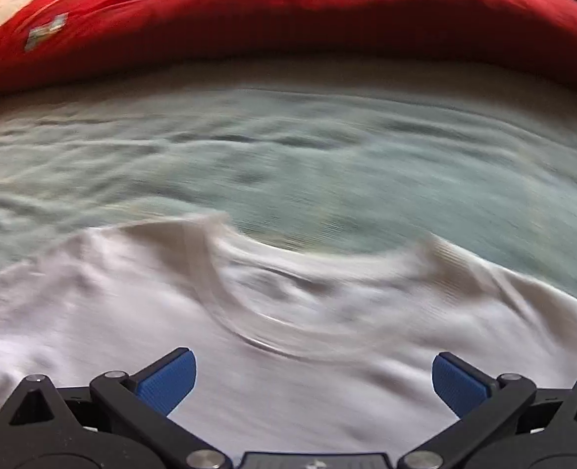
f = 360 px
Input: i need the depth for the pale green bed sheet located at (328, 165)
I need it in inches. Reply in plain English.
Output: It's 11.6 in away.
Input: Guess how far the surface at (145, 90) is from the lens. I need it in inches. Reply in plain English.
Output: The depth is 18.2 in.
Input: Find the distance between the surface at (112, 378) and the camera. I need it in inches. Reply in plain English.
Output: Depth: 3.4 in.
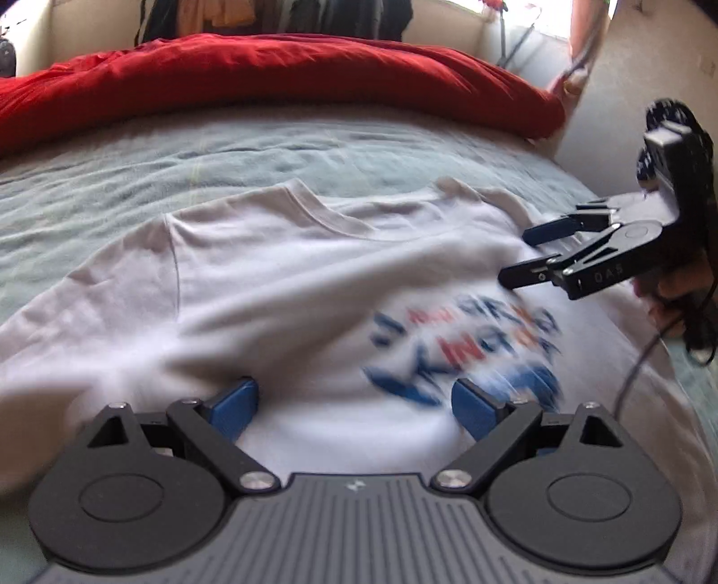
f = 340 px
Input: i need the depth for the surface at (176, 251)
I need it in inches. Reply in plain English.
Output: It's 7.1 in away.
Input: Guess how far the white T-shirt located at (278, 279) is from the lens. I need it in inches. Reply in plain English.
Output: The depth is 7.2 in.
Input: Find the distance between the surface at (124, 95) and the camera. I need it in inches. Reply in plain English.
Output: Depth: 13.7 in.
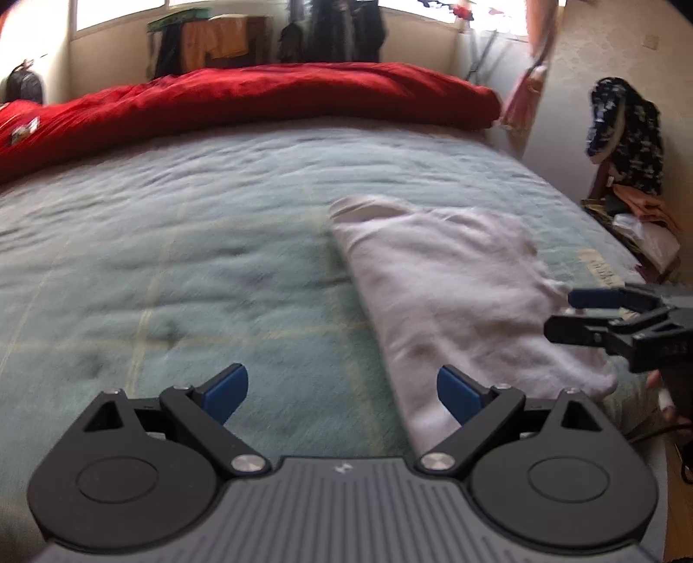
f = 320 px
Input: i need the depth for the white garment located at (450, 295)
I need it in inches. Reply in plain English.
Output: It's 9.3 in away.
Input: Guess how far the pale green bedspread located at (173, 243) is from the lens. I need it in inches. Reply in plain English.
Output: The depth is 11.9 in.
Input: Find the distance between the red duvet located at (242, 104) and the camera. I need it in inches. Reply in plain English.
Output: Depth: 24.2 in.
